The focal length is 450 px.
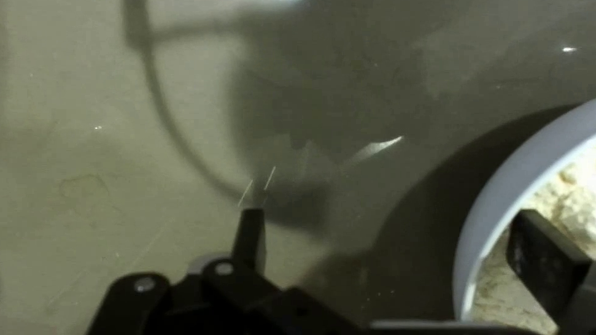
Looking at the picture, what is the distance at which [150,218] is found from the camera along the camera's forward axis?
0.241m

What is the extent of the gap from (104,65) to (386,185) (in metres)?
0.147

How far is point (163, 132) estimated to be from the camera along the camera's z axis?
224 mm

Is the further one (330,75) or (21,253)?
(21,253)

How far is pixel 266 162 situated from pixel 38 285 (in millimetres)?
159

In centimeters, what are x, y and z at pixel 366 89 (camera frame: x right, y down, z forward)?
(3.1, -3.5, 20.7)

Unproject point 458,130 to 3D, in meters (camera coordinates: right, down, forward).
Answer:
(0.075, -0.017, 0.209)

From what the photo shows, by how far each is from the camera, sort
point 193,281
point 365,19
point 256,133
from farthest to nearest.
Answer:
point 256,133 → point 365,19 → point 193,281

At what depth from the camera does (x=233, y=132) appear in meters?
0.220

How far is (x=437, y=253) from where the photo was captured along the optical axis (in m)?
0.232

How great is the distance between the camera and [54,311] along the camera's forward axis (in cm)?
26.9

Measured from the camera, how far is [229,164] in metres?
0.226

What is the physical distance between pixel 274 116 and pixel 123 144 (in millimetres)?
78

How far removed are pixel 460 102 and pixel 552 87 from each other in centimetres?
4.0

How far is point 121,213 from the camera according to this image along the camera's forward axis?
0.242 meters

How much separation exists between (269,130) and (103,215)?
10.4 centimetres

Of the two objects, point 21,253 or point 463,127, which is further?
point 21,253

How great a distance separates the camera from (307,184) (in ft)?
0.741

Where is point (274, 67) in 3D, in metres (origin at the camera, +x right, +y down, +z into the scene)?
(-0.011, -0.046, 0.208)

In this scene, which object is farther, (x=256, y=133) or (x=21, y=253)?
(x=21, y=253)

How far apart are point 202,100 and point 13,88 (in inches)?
3.70

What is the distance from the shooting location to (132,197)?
0.781 feet

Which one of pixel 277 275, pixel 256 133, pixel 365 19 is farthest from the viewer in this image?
pixel 277 275
